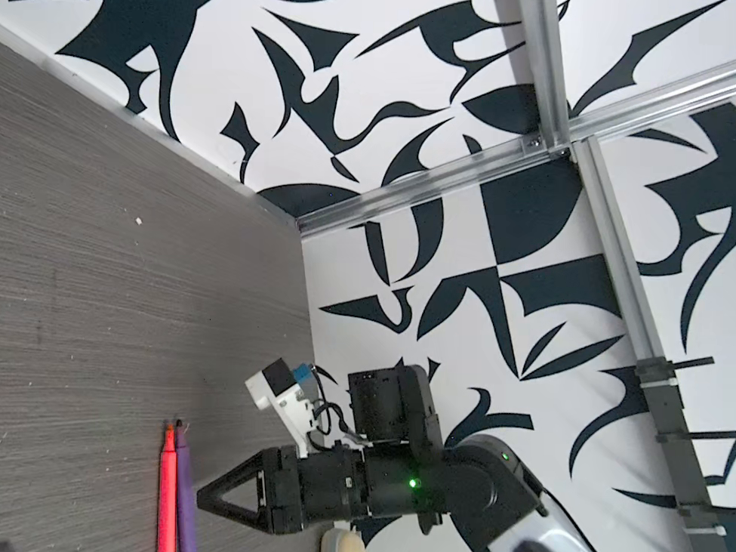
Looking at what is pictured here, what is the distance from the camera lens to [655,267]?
0.76 meters

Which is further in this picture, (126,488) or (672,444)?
(672,444)

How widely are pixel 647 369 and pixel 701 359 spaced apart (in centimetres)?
5.8

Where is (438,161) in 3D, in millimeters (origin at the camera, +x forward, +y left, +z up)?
(856, -103, 171)

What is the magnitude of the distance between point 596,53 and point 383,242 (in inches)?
15.05

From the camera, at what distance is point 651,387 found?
0.72 meters

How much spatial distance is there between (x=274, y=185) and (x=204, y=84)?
252mm

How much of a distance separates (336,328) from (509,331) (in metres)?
0.27

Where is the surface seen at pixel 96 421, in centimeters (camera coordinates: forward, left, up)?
(39.6, 23.4, -11.8)

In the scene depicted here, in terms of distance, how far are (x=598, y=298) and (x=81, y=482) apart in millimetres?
685

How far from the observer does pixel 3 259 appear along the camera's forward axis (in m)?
0.35

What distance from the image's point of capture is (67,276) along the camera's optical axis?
0.40 meters

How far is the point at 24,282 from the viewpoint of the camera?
0.36 m

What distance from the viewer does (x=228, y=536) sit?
0.53m

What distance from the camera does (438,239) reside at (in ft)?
2.86

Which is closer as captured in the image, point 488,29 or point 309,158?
point 488,29

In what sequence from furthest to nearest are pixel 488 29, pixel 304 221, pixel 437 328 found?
1. pixel 304 221
2. pixel 437 328
3. pixel 488 29

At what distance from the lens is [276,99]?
0.62 m

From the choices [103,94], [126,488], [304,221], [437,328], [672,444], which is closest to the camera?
[126,488]

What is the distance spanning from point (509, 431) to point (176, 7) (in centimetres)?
66.7

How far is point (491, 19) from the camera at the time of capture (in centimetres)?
58.9

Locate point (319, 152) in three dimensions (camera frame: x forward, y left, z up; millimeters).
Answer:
(751, 76, 170)

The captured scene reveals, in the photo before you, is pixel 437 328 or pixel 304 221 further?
pixel 304 221
